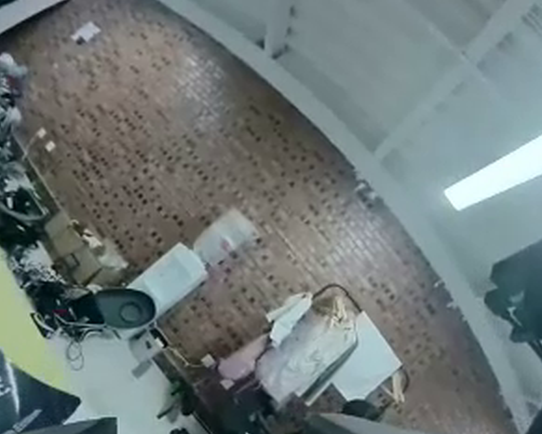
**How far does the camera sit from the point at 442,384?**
227 centimetres.

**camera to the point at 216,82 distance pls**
277 centimetres.

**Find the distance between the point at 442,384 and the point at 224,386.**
209 centimetres.

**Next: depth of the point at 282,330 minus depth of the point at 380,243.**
-66 centimetres.

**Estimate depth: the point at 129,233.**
229 centimetres.

